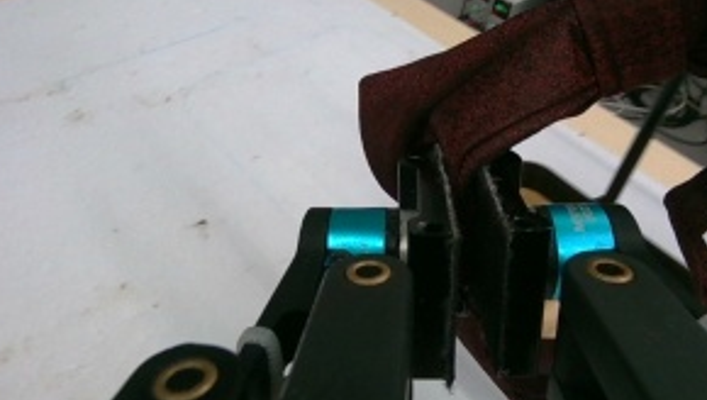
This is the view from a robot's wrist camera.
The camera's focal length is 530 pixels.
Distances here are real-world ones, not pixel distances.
The distance from the spot at (340, 115) to the spot at (237, 301) is 15.1 cm.
From the camera's viewpoint, the farther of the spot at (661, 213) and the spot at (154, 291) is the spot at (661, 213).
The estimated distance from the spot at (154, 291) to the spot at (559, 89) is 23.2 cm.
In the comparison between the spot at (171, 318) and the spot at (559, 89), the closer to the camera is the spot at (559, 89).
When the spot at (237, 301) and the spot at (340, 115) are compared by distance to the camera, the closer is the spot at (237, 301).
From the look of it, the spot at (596, 230) is 8.2 cm from the camera.
